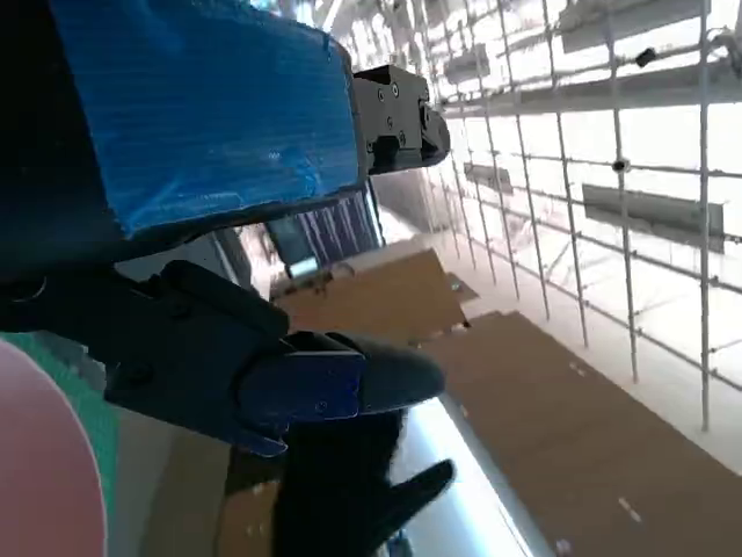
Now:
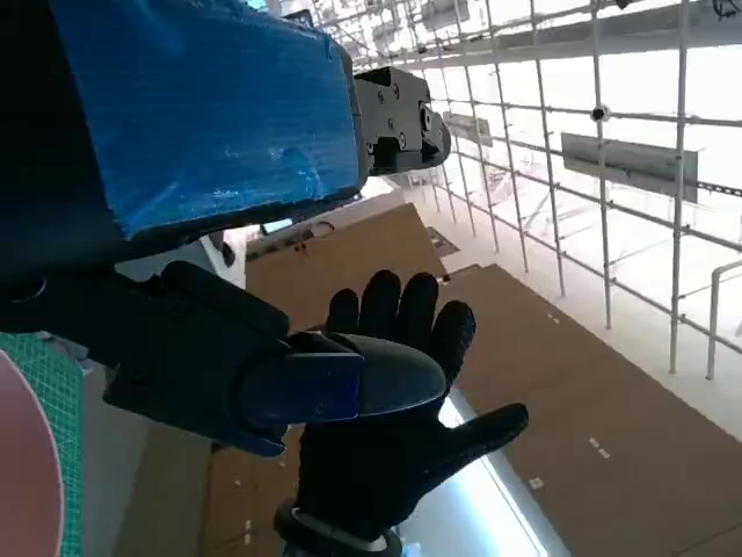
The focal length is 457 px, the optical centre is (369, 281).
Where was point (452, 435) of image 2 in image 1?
moved
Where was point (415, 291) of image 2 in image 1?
moved
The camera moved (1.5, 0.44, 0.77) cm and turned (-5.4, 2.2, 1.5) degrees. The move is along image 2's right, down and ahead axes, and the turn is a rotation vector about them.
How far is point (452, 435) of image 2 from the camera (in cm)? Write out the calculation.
In image 1: it moved, so can't triangulate
Estimated depth ≈ 28.4 cm
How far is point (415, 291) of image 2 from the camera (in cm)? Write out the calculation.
In image 1: it moved, so can't triangulate
Estimated depth ≈ 30.1 cm
